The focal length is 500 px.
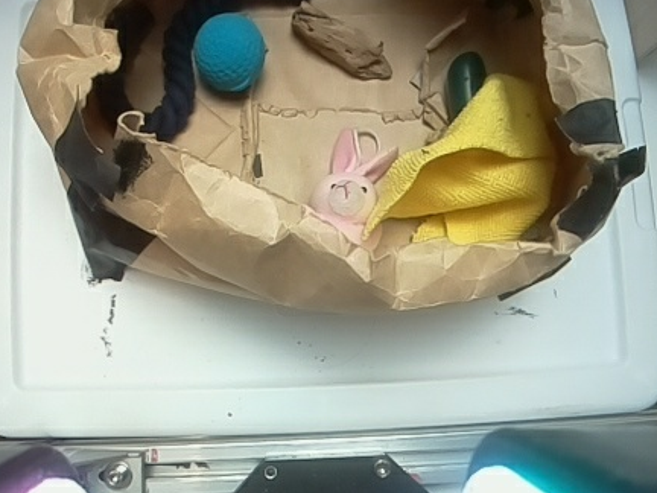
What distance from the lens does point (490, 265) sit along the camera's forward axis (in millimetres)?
192

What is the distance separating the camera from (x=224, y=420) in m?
0.28

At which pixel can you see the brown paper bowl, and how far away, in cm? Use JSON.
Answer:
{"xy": [256, 241], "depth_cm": 18.1}

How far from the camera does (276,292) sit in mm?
196

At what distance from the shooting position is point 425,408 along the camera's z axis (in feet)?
0.95

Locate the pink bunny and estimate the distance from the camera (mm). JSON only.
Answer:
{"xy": [347, 186], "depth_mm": 273}

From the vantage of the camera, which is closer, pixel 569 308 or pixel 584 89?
pixel 584 89

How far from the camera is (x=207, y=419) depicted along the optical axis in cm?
27.7

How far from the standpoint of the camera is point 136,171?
0.594 ft

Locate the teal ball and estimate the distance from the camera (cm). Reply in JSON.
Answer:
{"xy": [230, 49], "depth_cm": 27.7}

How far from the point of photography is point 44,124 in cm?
19.1

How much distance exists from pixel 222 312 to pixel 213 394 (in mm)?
48

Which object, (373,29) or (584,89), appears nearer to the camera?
(584,89)

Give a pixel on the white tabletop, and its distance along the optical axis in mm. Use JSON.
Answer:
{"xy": [315, 352], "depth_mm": 290}

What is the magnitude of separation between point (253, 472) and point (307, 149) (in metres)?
0.19

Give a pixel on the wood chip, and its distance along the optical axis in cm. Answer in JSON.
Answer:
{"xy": [341, 43], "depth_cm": 31.0}

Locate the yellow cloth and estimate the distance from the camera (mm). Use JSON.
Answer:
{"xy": [475, 165], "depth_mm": 266}

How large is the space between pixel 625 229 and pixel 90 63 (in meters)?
0.31

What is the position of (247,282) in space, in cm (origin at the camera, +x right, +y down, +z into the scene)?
(-3.2, 1.4, 19.8)

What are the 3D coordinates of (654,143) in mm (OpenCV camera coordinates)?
(207, -65, 336)

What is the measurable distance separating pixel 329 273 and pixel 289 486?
143mm

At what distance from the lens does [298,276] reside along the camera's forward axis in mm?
186
